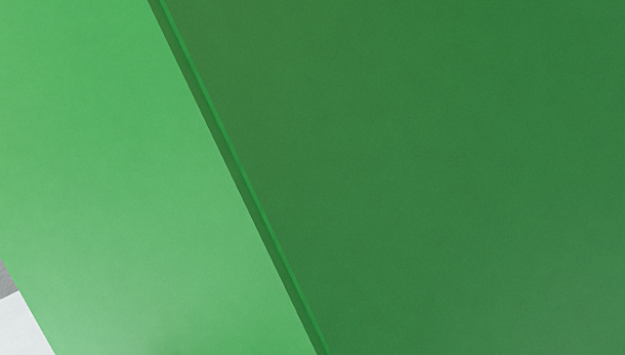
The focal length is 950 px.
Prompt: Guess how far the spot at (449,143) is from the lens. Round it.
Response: 33 cm

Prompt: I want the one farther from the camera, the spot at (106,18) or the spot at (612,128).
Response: the spot at (612,128)

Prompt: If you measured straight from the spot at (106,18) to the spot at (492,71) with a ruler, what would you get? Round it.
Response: 14 cm

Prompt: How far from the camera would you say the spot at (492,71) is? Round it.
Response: 34 cm

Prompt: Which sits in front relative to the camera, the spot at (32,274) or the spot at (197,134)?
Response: the spot at (197,134)

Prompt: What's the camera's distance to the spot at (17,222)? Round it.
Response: 54 cm

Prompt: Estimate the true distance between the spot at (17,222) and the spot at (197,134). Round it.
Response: 29 cm

